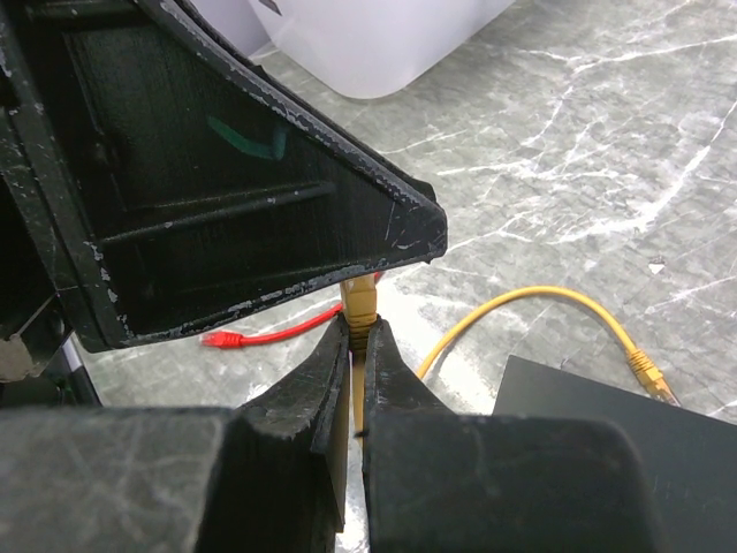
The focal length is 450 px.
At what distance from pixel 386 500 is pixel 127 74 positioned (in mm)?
89

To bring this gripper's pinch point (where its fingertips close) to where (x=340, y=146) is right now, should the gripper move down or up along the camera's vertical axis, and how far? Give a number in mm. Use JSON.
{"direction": "up", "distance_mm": 47}

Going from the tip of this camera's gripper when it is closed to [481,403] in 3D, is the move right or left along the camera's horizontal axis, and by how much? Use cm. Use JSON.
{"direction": "right", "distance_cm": 8.1}

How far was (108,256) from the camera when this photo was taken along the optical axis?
0.088 m

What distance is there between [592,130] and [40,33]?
429 millimetres

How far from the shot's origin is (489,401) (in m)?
0.327

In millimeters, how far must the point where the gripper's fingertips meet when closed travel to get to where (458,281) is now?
236

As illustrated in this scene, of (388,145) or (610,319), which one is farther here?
(388,145)

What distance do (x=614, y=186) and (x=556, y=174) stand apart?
1.87 inches

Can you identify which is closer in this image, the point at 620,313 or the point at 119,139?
the point at 119,139

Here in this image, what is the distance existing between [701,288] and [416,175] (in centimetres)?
24.8

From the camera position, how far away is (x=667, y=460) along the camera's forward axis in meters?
0.266

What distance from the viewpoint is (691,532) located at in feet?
0.819

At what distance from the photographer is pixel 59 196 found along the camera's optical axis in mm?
79

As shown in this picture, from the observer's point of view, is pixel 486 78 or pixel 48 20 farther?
pixel 486 78

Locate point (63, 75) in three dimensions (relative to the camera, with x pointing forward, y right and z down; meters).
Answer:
(0.078, -0.055, -0.035)

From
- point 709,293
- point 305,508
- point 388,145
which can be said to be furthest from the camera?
point 388,145

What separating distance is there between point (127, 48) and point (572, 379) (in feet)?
0.983

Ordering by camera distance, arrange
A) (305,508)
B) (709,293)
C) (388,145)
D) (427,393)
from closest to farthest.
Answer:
(305,508)
(427,393)
(709,293)
(388,145)

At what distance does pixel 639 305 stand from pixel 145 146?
1.137ft

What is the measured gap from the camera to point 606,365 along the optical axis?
0.321 m

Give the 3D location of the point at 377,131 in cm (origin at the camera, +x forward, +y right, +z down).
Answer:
(46.5, 0.0, -14.6)

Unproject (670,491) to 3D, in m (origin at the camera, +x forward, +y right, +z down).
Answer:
(0.260, 0.170, 0.126)

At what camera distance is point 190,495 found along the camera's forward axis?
0.030 m

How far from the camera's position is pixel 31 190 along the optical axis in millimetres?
78

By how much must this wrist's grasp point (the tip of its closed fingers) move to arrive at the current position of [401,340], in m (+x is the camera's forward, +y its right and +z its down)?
(0.213, 0.025, 0.035)

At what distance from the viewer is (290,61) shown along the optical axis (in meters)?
0.545
